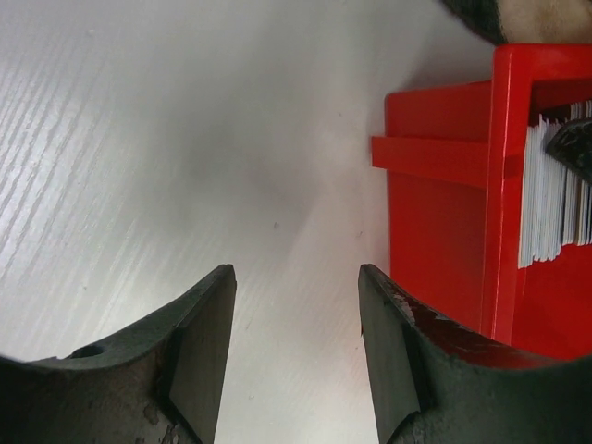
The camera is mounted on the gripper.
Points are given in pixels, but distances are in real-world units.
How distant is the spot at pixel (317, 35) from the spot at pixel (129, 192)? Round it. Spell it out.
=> ten centimetres
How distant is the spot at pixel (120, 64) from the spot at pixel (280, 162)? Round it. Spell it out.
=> seven centimetres
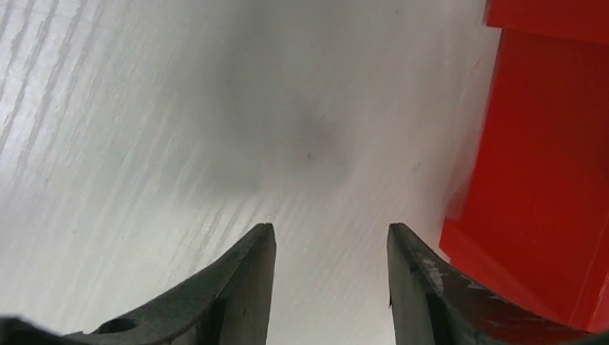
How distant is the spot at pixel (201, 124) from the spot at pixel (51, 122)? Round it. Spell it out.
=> four centimetres
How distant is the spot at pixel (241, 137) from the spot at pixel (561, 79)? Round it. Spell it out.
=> ten centimetres
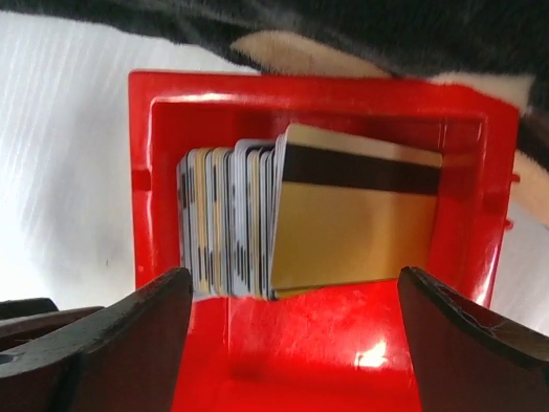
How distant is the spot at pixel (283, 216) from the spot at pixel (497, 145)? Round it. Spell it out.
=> seven centimetres
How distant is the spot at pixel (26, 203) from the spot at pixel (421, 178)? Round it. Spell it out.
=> twenty-one centimetres
